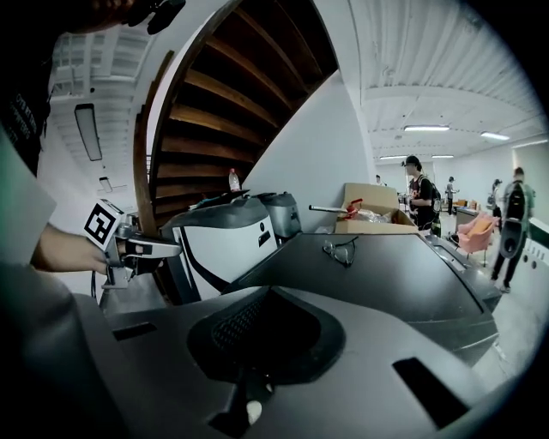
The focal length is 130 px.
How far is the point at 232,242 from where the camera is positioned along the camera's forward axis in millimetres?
538

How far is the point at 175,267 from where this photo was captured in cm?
65.2

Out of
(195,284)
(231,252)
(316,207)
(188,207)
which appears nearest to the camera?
(231,252)

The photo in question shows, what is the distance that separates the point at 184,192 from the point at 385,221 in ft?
6.830

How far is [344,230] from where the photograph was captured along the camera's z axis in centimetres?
72.4

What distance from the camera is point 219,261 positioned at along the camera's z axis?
53.5 cm

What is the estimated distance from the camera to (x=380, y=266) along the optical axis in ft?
0.945

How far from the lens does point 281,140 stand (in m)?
1.502

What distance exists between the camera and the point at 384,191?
1.095m

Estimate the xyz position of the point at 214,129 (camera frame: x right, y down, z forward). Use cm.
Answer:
(-51.3, -81.0, 94.4)

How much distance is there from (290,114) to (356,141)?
849 millimetres

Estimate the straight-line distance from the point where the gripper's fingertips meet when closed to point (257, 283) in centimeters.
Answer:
25.8

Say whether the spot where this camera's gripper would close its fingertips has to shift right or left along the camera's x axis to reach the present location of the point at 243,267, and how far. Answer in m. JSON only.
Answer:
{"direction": "left", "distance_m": 0.128}

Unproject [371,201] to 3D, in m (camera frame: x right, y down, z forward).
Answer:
(1.002, -0.202, 1.133)

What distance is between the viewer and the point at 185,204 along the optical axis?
1513 mm

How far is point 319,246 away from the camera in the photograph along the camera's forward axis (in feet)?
1.637

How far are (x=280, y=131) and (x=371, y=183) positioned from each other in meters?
1.283

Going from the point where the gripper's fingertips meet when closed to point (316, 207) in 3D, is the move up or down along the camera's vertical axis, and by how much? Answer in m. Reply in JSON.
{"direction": "up", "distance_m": 0.148}

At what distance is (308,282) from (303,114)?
177.5 cm

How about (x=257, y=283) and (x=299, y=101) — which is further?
(x=299, y=101)

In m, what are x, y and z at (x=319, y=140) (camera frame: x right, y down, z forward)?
(0.543, -0.943, 1.322)

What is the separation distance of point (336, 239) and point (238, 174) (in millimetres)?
1643

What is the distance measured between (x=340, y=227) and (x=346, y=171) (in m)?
0.901

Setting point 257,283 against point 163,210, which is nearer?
point 257,283

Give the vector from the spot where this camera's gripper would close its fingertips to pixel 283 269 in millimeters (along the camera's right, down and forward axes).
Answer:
(39, 99, 278)

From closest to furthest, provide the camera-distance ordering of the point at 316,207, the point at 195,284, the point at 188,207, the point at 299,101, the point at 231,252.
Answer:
the point at 231,252
the point at 195,284
the point at 316,207
the point at 299,101
the point at 188,207

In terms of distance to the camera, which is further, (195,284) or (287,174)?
(287,174)
